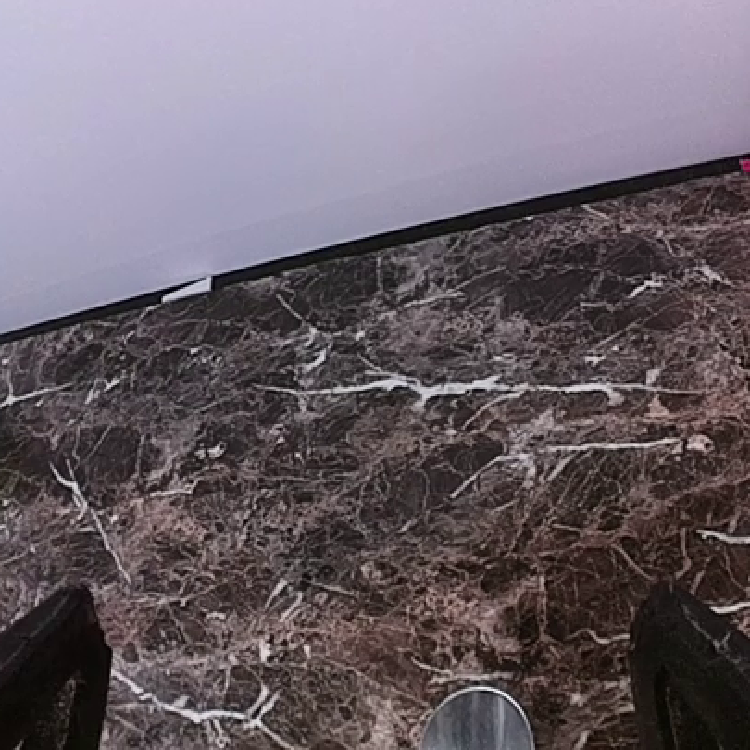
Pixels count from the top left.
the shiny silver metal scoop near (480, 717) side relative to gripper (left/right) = right
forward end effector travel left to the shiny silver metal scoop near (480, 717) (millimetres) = 80
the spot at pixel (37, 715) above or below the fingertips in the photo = below
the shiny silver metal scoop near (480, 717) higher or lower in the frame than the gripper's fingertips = lower
